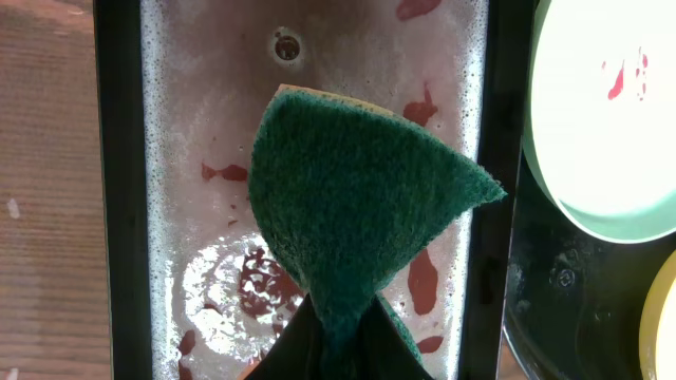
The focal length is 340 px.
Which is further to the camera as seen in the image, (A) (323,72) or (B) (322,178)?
(A) (323,72)

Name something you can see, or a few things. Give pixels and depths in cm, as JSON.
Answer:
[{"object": "green sponge", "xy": [354, 201], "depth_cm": 8.1}, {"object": "stained metal pan", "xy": [181, 158], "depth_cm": 17.2}]

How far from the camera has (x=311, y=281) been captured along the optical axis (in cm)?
8.2

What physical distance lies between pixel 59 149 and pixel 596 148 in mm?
290

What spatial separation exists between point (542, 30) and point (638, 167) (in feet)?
0.400

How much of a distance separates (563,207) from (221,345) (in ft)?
0.654

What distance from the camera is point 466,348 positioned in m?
0.212

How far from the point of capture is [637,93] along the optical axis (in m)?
0.196

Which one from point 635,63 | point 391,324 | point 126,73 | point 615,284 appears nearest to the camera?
point 391,324

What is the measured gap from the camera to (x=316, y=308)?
8.0 cm

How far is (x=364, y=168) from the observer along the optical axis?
8.1cm

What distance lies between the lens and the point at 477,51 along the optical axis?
189 millimetres

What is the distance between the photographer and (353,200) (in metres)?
0.081

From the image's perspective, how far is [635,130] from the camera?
0.662 ft

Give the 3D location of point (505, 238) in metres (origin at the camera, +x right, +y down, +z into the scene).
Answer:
(0.089, 0.025, 0.185)

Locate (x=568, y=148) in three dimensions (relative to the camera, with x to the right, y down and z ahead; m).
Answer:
(0.128, -0.024, 0.191)

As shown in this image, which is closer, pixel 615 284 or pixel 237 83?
pixel 237 83

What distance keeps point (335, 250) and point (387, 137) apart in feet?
0.096
